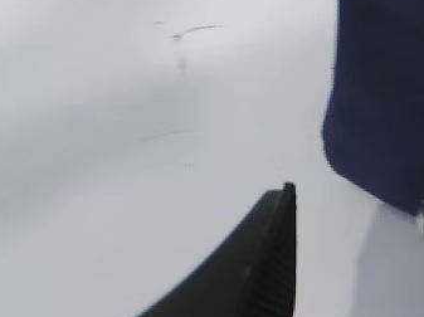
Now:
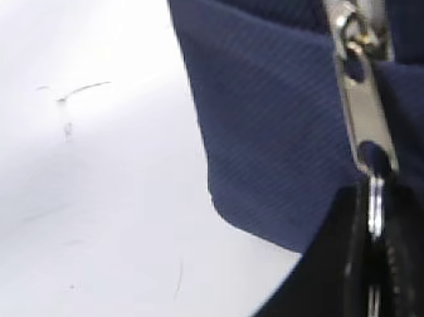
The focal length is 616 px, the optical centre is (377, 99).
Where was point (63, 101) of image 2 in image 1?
[178, 37]
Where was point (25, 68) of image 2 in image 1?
[143, 3]
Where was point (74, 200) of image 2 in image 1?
[187, 128]
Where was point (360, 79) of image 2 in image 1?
out of view
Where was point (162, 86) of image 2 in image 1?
[270, 36]
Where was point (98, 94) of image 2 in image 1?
[211, 36]
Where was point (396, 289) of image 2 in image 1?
on the gripper
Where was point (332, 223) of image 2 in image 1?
on the gripper
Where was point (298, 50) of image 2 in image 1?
out of view
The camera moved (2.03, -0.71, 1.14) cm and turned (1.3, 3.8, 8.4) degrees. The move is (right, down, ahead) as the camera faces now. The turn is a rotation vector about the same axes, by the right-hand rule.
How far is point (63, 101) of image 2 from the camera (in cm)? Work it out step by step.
Match in image 1: (178, 37)
Lens distortion: small
Without the rotation = (178, 37) rotated by (-1.3, -3.8, -8.4) degrees = (126, 83)
Disparity in x = 126 - 63 = 63 px
Pixels from centre = 126 - 377 = -251 px
Depth = (focal length * move right - pixels from centre * move ahead) / disparity = (616 * 2.03 - (-251) * 1.14) / 63 = (1250.48 - (-286.14)) / 63 = 1536.62 / 63 = 24.4 cm
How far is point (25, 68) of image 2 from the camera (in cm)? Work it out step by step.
Match in image 1: (143, 3)
Lens distortion: small
Without the rotation = (143, 3) rotated by (-1.3, -3.8, -8.4) degrees = (85, 54)
Disparity in x = 85 - 25 = 60 px
Pixels from centre = 85 - 377 = -292 px
Depth = (focal length * move right - pixels from centre * move ahead) / disparity = (616 * 2.03 - (-292) * 1.14) / 60 = (1250.48 - (-332.88)) / 60 = 1583.36 / 60 = 26.4 cm
